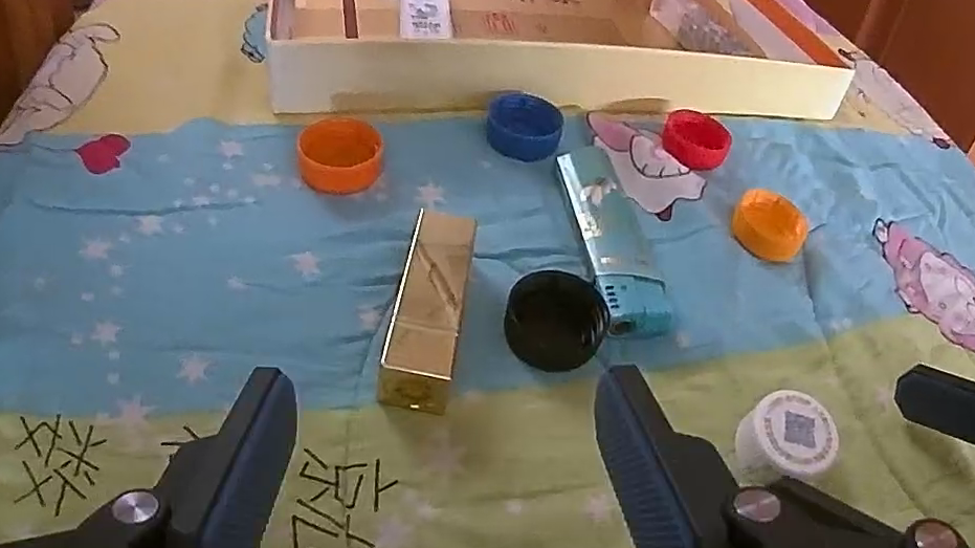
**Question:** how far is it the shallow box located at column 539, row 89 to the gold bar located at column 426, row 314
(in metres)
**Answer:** 0.135 m

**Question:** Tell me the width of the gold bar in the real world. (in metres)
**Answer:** 0.019 m

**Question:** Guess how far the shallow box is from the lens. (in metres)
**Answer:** 0.269 m

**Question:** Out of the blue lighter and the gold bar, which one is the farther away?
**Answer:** the blue lighter

